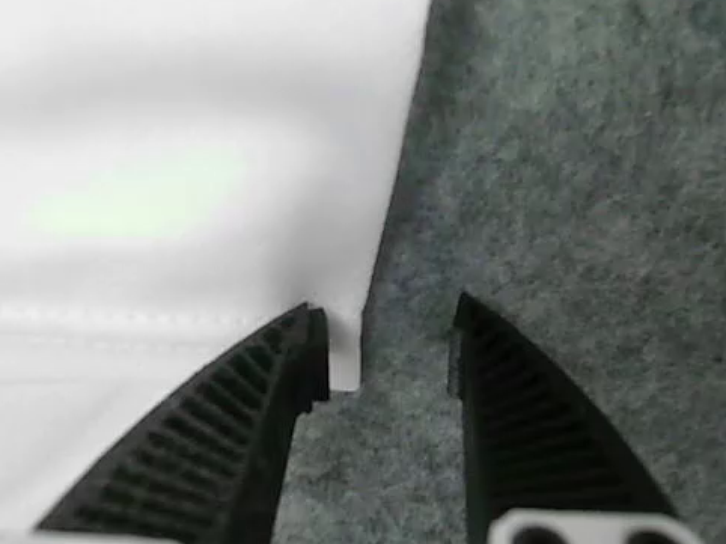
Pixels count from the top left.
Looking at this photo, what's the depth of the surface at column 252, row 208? 11.6 cm.
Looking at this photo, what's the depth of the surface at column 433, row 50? 10.9 cm.
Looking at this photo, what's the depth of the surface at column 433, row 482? 14.0 cm.
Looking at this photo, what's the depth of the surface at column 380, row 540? 14.5 cm.
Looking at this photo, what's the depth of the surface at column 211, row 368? 10.7 cm.
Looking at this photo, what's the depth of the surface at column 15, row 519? 13.9 cm.
